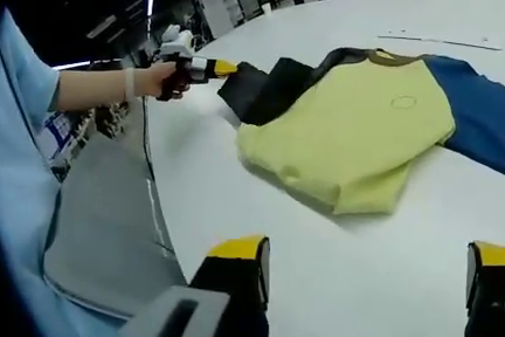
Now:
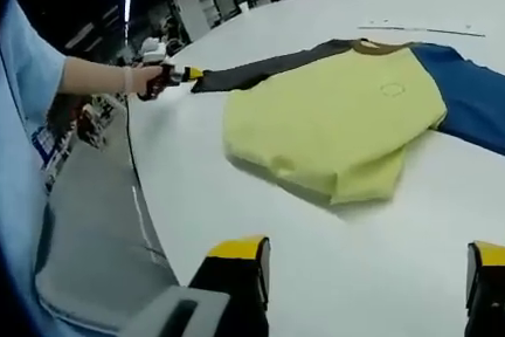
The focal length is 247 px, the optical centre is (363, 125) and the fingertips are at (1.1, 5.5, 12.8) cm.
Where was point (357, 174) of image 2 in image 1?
[360, 187]
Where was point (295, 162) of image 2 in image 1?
[301, 170]
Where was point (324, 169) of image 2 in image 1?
[328, 180]
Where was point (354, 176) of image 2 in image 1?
[357, 189]
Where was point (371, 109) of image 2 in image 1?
[380, 121]
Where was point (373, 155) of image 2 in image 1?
[377, 169]
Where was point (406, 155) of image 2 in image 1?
[410, 170]
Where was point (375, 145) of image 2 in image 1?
[381, 159]
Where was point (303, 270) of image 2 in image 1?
[303, 275]
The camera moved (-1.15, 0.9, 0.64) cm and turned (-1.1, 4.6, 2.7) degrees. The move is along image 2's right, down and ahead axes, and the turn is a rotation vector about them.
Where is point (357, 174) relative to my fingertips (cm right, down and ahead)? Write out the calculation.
In image 1: (360, 187)
Lens distortion: small
With the camera's turn undone = (360, 187) rotated by (1.1, -4.6, -2.7) degrees = (343, 183)
Parallax in x = 343 − 357 = -14 px
Pixels from centre = 343 − 363 = -20 px
Depth = (focal length × move right − pixels from centre × move ahead) ÷ parallax = (247 × (-1.15) − (-20) × 0.64) ÷ (-14) = (-284.05 − (-12.8)) ÷ (-14) = -271.25 ÷ (-14) = 19.4 cm
Right of the camera = (x − centre x) × depth ÷ focal length = (357 − 363) × 19.4 ÷ 247 = -0.5 cm
Down from the camera = (y − centre y) × depth ÷ focal length = (174 − 125) × 19.4 ÷ 247 = 3.8 cm
Offset = (right, down, depth) − fingertips = (-0.5, 3.8, 19.4) − (1.1, 5.5, 12.8) = (-1.6, -1.7, 6.6) cm
Would the fingertips close on that exact spot? no
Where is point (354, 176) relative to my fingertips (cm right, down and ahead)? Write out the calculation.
In image 1: (357, 189)
Lens distortion: small
With the camera's turn undone = (357, 189) rotated by (1.1, -4.6, -2.7) degrees = (340, 185)
Parallax in x = 340 − 354 = -14 px
Pixels from centre = 340 − 363 = -23 px
Depth = (focal length × move right − pixels from centre × move ahead) ÷ parallax = (247 × (-1.15) − (-23) × 0.64) ÷ (-14) = (-284.05 − (-14.72)) ÷ (-14) = -269.33 ÷ (-14) = 19.2 cm
Right of the camera = (x − centre x) × depth ÷ focal length = (354 − 363) × 19.2 ÷ 247 = -0.7 cm
Down from the camera = (y − centre y) × depth ÷ focal length = (176 − 125) × 19.2 ÷ 247 = 4.0 cm
Offset = (right, down, depth) − fingertips = (-0.7, 4.0, 19.2) − (1.1, 5.5, 12.8) = (-1.8, -1.5, 6.4) cm
Would the fingertips close on that exact spot? no
